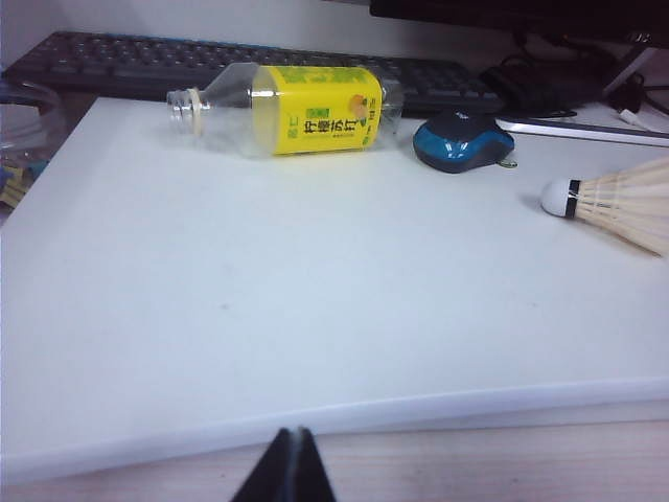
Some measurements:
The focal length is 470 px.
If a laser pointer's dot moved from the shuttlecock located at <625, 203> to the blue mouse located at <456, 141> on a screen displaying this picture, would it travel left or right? left
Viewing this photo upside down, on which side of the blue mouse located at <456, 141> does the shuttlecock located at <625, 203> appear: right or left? left
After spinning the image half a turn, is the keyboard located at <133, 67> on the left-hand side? no
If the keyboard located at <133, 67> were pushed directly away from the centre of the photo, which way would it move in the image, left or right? left
